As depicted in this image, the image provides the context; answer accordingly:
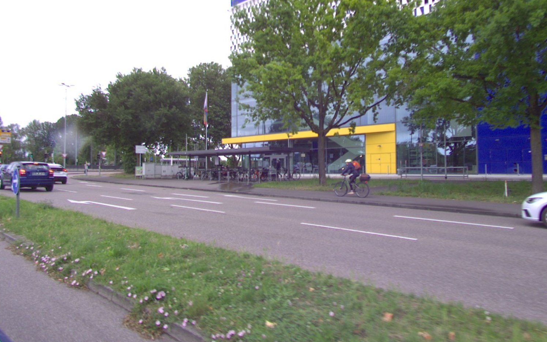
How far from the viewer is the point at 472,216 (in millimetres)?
11632

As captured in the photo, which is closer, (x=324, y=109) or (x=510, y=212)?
(x=510, y=212)

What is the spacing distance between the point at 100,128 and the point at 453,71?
3304cm

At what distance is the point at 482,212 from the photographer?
12.6 metres

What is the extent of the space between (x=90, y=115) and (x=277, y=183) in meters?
21.1

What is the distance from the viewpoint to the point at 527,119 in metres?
15.9

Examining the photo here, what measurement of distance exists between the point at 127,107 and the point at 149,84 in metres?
3.19

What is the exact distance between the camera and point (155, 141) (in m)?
36.5

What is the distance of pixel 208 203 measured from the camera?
14.7m

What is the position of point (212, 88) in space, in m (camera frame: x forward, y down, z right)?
(69.75, -15.51, -11.79)

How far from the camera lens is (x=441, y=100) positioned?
53.0 feet

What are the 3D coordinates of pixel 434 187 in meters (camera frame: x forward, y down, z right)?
(19.65, 0.87, 8.74)

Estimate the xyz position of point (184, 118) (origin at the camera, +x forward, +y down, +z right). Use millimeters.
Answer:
(37876, -5382, -9207)

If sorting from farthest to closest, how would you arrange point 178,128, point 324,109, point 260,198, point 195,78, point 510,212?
point 195,78, point 178,128, point 324,109, point 260,198, point 510,212

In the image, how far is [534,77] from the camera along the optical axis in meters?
13.8

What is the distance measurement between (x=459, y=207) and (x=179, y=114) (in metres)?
29.0

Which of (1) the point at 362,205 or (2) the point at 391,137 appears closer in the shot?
(1) the point at 362,205

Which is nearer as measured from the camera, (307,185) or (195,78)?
(307,185)

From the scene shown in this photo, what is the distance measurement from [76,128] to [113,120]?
564 cm

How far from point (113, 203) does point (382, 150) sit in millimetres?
29691

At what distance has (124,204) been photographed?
1376 centimetres

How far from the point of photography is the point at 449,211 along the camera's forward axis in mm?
13191

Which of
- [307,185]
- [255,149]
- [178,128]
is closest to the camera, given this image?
[307,185]
